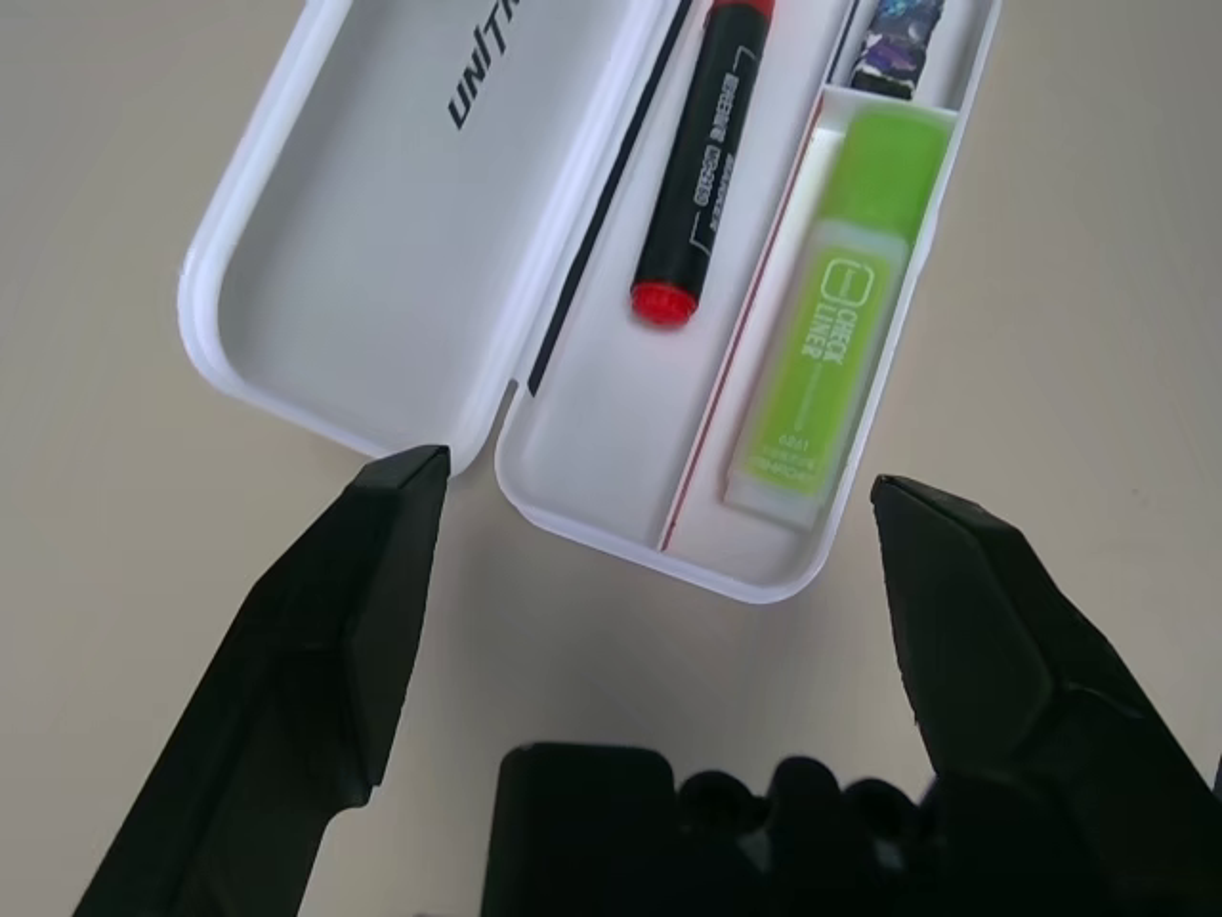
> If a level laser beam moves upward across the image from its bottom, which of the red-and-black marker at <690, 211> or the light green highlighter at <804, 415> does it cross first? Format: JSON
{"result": "the light green highlighter"}
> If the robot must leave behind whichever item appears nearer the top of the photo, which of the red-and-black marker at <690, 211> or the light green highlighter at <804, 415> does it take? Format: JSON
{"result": "the light green highlighter"}
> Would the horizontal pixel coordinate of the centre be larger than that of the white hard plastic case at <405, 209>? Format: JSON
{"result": "yes"}
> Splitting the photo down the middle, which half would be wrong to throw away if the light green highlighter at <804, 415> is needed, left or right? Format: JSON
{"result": "right"}
